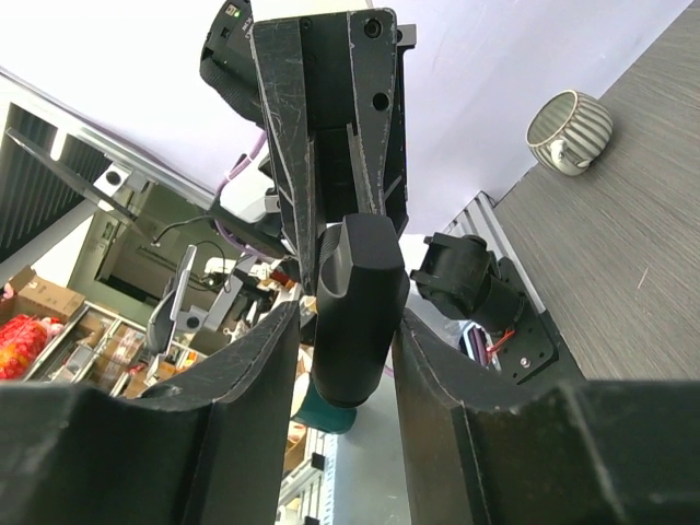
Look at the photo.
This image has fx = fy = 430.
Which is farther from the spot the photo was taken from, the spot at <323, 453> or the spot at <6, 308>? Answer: spot at <6, 308>
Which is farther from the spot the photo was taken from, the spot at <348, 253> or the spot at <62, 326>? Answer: spot at <62, 326>
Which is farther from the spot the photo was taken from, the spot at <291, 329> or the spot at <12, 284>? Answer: spot at <12, 284>
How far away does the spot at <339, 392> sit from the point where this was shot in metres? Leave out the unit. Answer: 0.134
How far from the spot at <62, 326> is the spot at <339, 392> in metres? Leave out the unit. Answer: 4.056
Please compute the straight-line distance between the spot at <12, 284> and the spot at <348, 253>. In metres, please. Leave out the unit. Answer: 4.259
